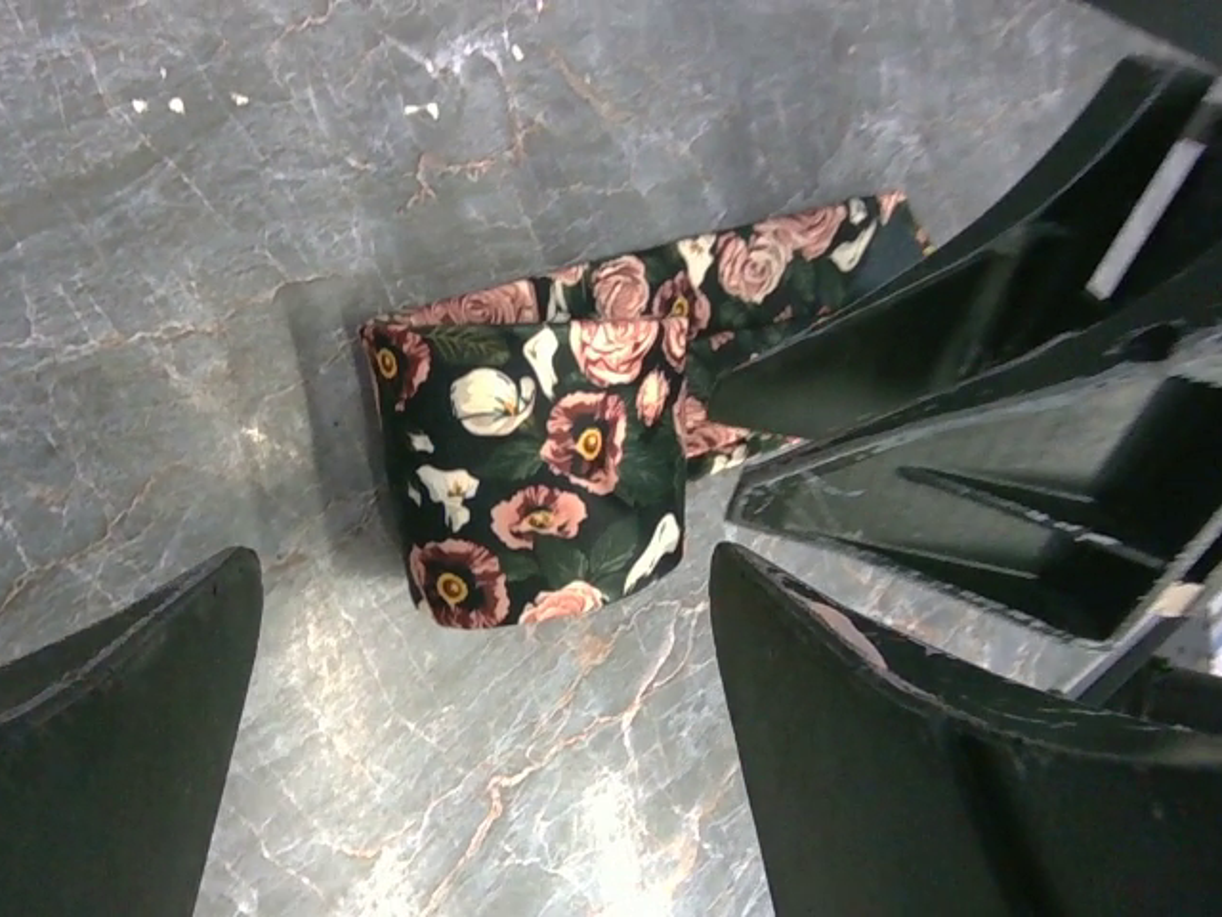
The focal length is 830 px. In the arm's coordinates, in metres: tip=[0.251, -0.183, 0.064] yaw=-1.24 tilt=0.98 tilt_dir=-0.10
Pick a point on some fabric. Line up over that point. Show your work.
Fabric: at (543, 373)
Where the gripper would land: (394, 543)
Gap right in the image ≈ 0.019 m
Gap up in the image ≈ 0.036 m
Image right, in the arm's axes = (cos(yaw), sin(yaw)) = (cos(-1.24), sin(-1.24)) = (0.325, -0.946)
Image up, in the arm's axes = (-sin(yaw), cos(yaw)) = (0.946, 0.325)
Move = gap right × image right + gap up × image up = 0.019 × (0.325, -0.946) + 0.036 × (0.946, 0.325) = (0.040, -0.006) m
New position = tip + move = (0.251, -0.183) + (0.040, -0.006) = (0.291, -0.189) m
Distance to move = √(0.040² + (-0.006)²) = 0.040 m
Lined up already (within 0.02 m)? 0.040 ≥ 0.02, so no
